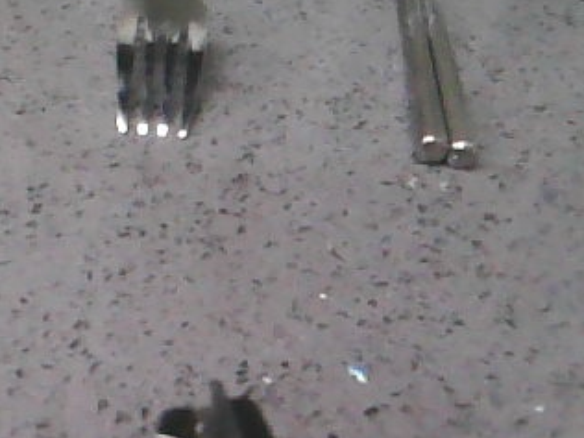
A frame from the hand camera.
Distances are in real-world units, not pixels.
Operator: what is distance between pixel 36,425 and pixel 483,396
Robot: Looks like 8.0 cm.
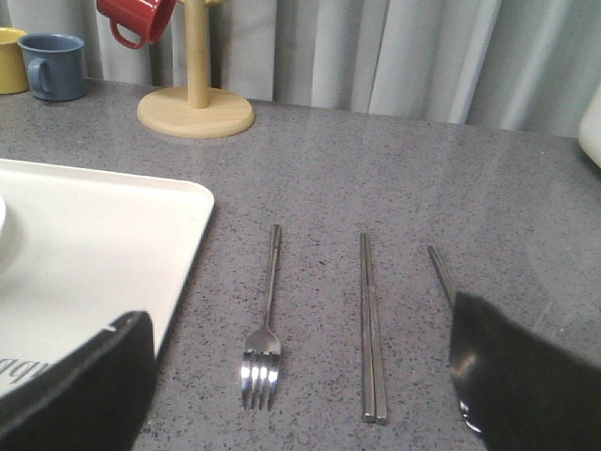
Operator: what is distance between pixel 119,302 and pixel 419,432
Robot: Looks like 21.8 cm.
